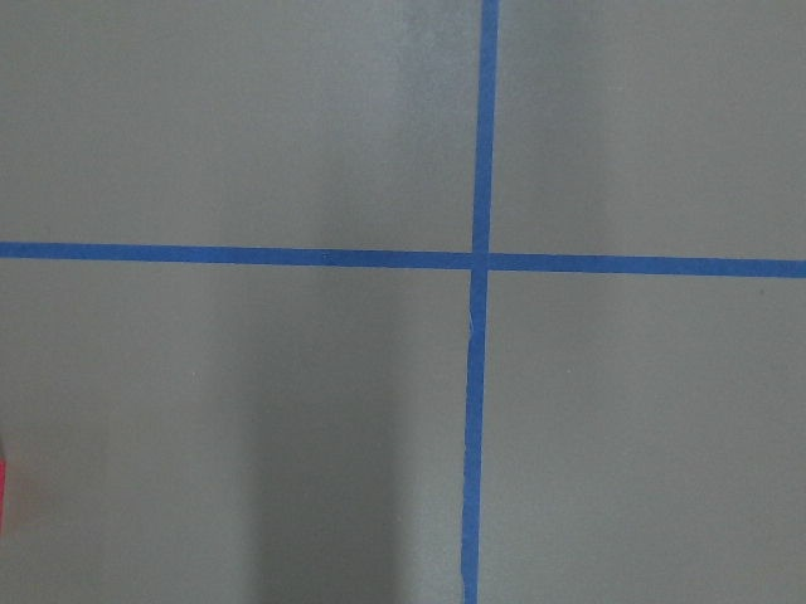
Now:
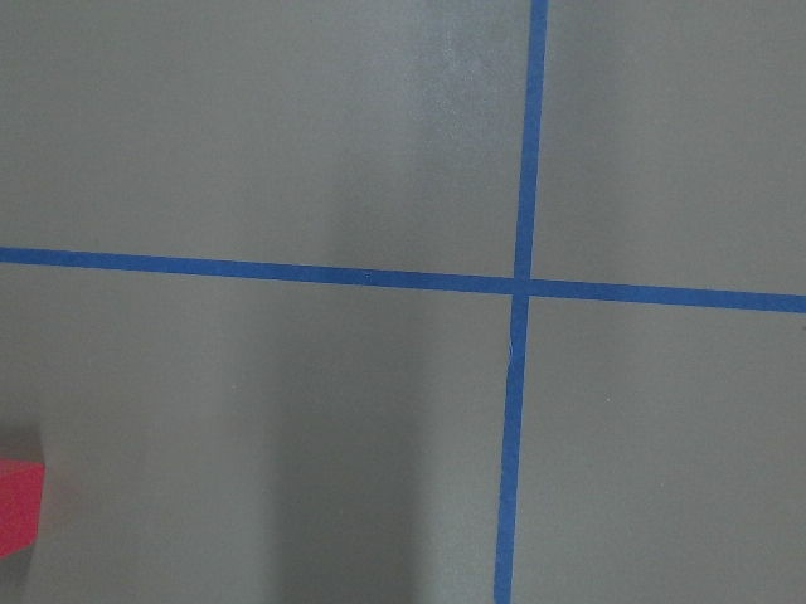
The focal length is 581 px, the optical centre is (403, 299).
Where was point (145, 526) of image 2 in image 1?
[110, 515]
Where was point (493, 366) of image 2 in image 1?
[454, 342]
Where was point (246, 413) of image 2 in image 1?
[207, 397]
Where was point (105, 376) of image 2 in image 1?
[64, 366]
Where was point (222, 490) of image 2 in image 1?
[186, 475]
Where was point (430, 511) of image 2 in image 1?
[395, 489]
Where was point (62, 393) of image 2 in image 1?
[21, 384]
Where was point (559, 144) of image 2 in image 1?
[514, 115]
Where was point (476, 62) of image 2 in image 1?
[429, 34]
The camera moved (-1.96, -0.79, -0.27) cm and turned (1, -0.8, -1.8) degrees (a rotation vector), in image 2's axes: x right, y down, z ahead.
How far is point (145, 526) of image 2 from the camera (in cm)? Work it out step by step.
Match in image 1: (110, 515)
Lens distortion: small
Without the rotation = (110, 515) rotated by (-1, 0.8, 1.8) degrees = (111, 516)
Disparity in x = 111 - 145 = -34 px
Pixels from centre = 111 - 403 = -292 px
Depth = (focal length * move right - pixels from centre * move ahead) / disparity = (581 * (-1.96) - (-292) * (-0.27)) / (-34) = (-1138.76 - 78.84) / (-34) = -1217.6 / (-34) = 35.8 cm
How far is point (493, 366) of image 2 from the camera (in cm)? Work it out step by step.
Match in image 1: (454, 342)
Lens distortion: small
Without the rotation = (454, 342) rotated by (-1, 0.8, 1.8) degrees = (461, 354)
Disparity in x = 461 - 493 = -32 px
Pixels from centre = 461 - 403 = 58 px
Depth = (focal length * move right - pixels from centre * move ahead) / disparity = (581 * (-1.96) - 58 * (-0.27)) / (-32) = (-1138.76 - (-15.66)) / (-32) = -1123.1 / (-32) = 35.1 cm
